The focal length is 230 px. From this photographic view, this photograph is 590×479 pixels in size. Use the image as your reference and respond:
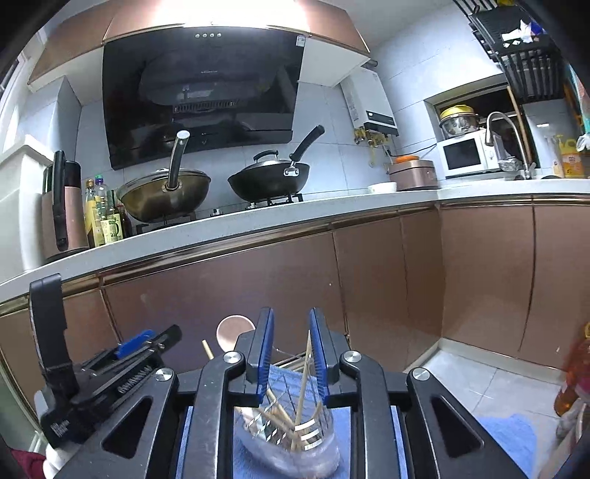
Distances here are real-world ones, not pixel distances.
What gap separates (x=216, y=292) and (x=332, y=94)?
4.780ft

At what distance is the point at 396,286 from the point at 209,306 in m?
0.58

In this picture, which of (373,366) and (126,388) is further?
(126,388)

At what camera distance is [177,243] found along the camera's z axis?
0.41 metres

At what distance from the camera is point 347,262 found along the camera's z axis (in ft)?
1.98

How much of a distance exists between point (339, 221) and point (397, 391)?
1.782 feet

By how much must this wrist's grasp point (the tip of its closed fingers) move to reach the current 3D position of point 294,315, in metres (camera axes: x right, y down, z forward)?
(0.006, 0.107, 0.412)

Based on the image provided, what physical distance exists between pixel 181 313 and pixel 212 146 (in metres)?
0.80

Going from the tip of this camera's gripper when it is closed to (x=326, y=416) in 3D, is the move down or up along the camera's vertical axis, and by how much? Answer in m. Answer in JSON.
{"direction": "down", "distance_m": 0.123}

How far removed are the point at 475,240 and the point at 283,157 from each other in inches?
39.07

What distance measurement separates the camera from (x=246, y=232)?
0.48 meters

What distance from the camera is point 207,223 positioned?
0.43 m

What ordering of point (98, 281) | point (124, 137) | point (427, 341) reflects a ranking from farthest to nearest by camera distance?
point (427, 341)
point (124, 137)
point (98, 281)

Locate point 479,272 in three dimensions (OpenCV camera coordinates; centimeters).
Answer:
(77.0, 6.5, 69.4)

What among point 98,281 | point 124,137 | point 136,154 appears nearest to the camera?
point 98,281

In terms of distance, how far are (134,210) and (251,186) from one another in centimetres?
40.9

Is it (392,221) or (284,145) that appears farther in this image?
(284,145)

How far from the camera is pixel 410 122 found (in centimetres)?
124.3

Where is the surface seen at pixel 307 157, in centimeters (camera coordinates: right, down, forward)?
(8.7, -55.0, 116.9)

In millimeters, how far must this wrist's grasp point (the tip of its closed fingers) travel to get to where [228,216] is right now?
367

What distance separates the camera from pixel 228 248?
465 millimetres

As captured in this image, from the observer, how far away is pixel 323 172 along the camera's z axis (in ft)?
3.99

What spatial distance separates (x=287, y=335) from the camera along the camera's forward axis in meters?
0.54

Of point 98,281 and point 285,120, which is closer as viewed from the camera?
point 98,281

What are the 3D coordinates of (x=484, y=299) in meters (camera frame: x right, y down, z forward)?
(0.808, 0.181, 0.680)

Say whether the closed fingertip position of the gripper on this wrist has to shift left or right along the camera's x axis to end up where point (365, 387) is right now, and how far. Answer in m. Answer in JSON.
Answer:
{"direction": "right", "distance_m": 0.024}

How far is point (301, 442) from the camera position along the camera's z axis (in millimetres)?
164
